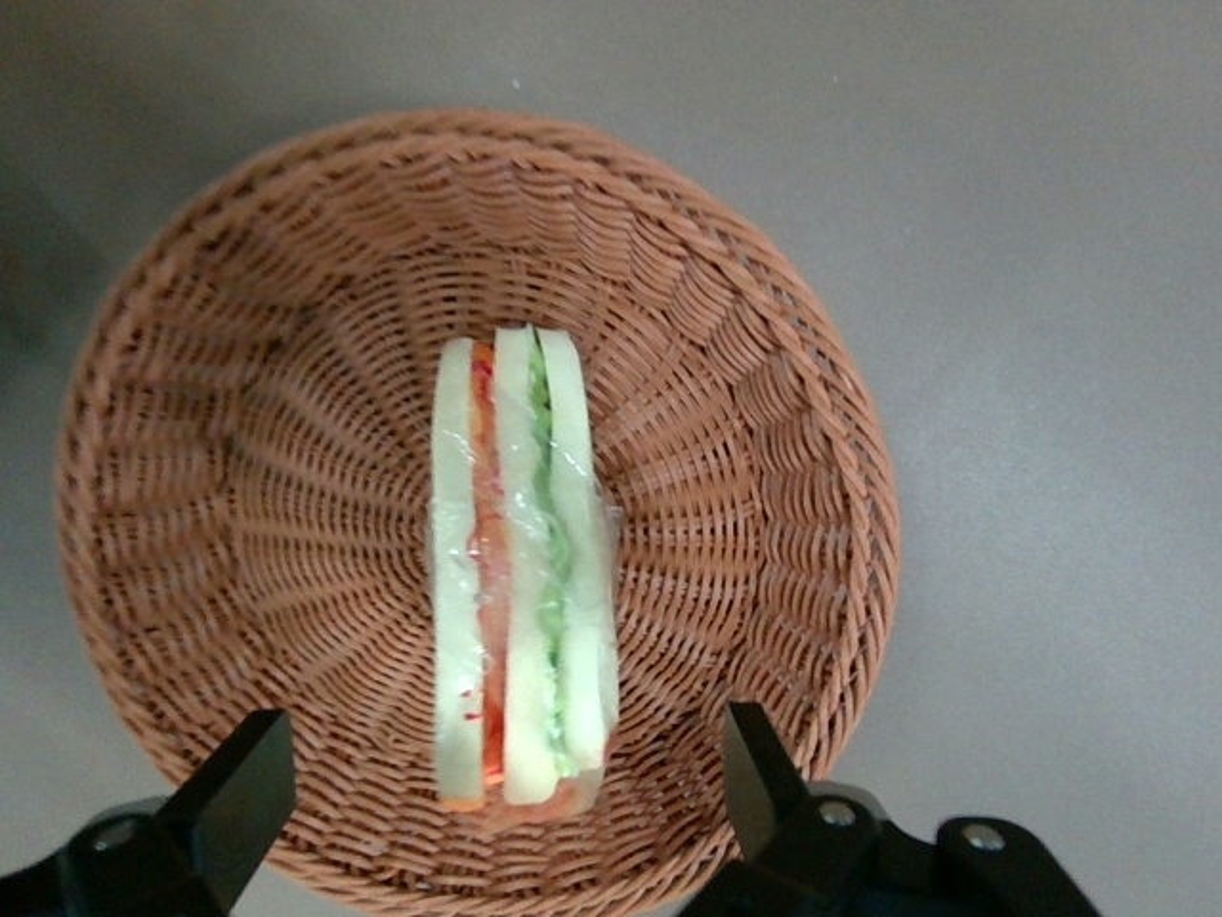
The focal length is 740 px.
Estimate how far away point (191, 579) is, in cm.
29.4
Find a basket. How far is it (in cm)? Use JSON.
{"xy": [251, 383], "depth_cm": 28.8}
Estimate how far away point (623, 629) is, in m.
0.293
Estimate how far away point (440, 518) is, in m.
0.223
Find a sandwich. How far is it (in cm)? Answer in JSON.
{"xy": [520, 574], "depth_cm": 21.8}
